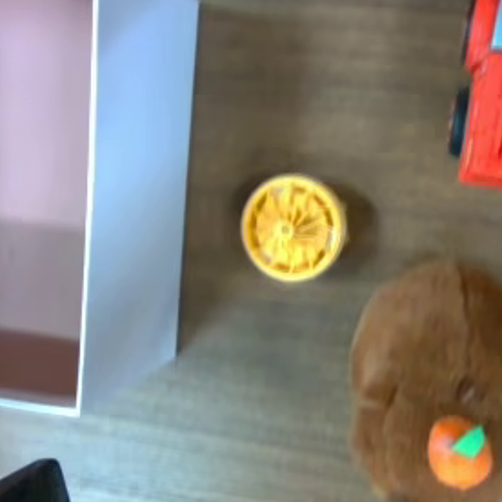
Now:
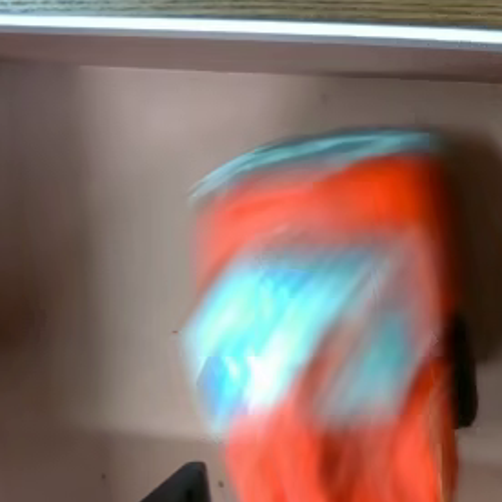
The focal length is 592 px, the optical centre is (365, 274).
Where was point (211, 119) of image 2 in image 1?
[11, 15]
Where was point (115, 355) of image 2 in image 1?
out of view
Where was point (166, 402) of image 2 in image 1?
out of view
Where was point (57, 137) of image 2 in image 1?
out of view
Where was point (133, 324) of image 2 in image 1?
out of view
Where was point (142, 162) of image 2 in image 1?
out of view
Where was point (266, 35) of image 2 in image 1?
out of view
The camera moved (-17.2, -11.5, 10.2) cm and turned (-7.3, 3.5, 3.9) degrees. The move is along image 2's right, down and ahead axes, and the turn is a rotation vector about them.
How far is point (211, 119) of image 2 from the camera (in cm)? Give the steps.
Same point in image 1: (11, 15)
Lens distortion: too large to triangulate
Depth by eye ≈ 18.0 cm
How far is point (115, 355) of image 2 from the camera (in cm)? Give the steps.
Same point in image 1: out of view, so can't triangulate
Depth by eye ≈ 20.1 cm
